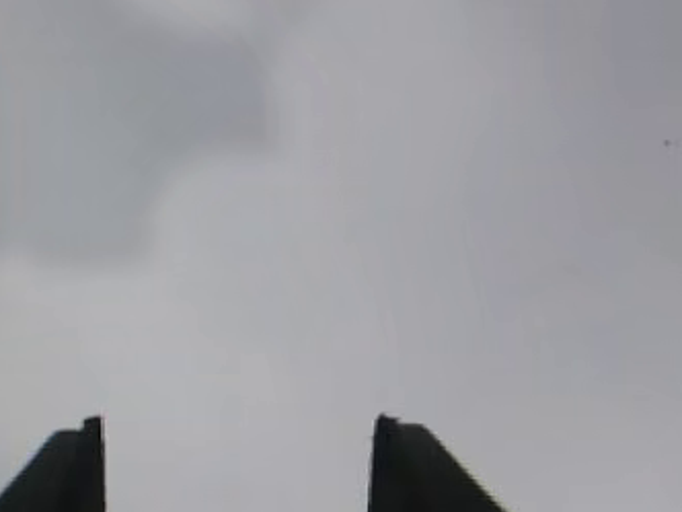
The spot at (580, 58) is at a depth of 24.6cm.
The z-distance from the camera to the spot at (33, 81) is 22.4cm.
Measured point to point, the spot at (428, 284) and the spot at (455, 225) are 1.5cm apart.
